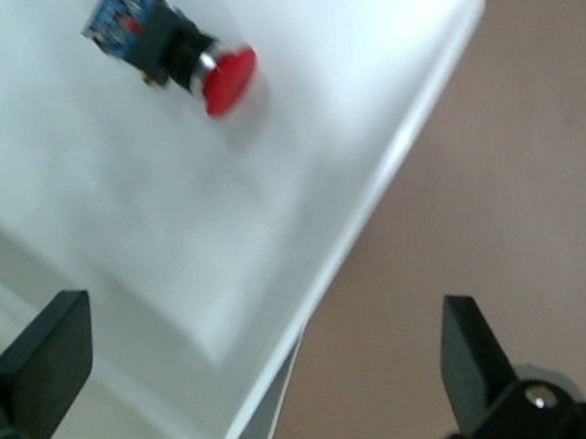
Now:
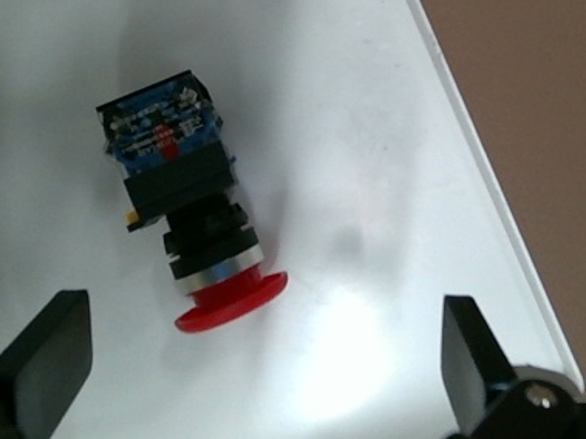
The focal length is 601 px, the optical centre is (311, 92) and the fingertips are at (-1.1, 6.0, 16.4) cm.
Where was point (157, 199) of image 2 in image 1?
[147, 56]
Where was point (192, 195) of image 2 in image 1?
[161, 39]
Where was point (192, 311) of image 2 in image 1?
[209, 103]
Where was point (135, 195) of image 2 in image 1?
[135, 62]
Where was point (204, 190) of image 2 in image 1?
[167, 32]
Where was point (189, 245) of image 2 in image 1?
[180, 66]
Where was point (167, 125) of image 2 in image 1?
[125, 16]
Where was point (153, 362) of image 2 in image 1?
[226, 155]
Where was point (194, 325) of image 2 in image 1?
[218, 110]
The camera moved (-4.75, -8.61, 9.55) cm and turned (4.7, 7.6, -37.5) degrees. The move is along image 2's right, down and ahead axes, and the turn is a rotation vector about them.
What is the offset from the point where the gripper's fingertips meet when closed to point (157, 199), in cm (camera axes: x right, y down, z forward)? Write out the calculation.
In image 1: (147, 56)
Lens distortion: small
With the camera's turn undone = (147, 56) rotated by (-4.7, -7.6, 37.5) degrees = (108, -20)
Disparity in y = -20 − 199 = -219 px
Pixels from centre = -20 − 92 = -112 px
Depth = (focal length × move down − pixels from centre × move ahead) / disparity = (601 × (-8.61) − (-112) × 9.55) / (-219) = (-5174.61 − (-1069.6)) / (-219) = -4105.01 / (-219) = 18.7 cm
Right of the camera = (x − centre x) × depth / focal length = (157 − 311) × 18.7 / 601 = -4.8 cm
Down from the camera = (y − centre y) × depth / focal length = (199 − 92) × 18.7 / 601 = 3.3 cm
Offset = (right, down, depth) − fingertips = (-4.8, 3.3, 18.7) − (-1.1, 6.0, 16.4) = (-3.7, -2.7, 2.3) cm
Would closing now pinch that exact spot? no
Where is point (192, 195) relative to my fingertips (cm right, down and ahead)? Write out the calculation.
In image 1: (161, 39)
Lens distortion: small
With the camera's turn undone = (161, 39) rotated by (-4.7, -7.6, 37.5) degrees = (131, -24)
Disparity in y = -24 − 195 = -219 px
Pixels from centre = -24 − 92 = -116 px
Depth = (focal length × move down − pixels from centre × move ahead) / disparity = (601 × (-8.61) − (-116) × 9.55) / (-219) = (-5174.61 − (-1107.8)) / (-219) = -4066.81 / (-219) = 18.6 cm
Right of the camera = (x − centre x) × depth / focal length = (192 − 311) × 18.6 / 601 = -3.7 cm
Down from the camera = (y − centre y) × depth / focal length = (195 − 92) × 18.6 / 601 = 3.2 cm
Offset = (right, down, depth) − fingertips = (-3.7, 3.2, 18.6) − (-1.1, 6.0, 16.4) = (-2.6, -2.8, 2.2) cm
Would closing now pinch that exact spot? no
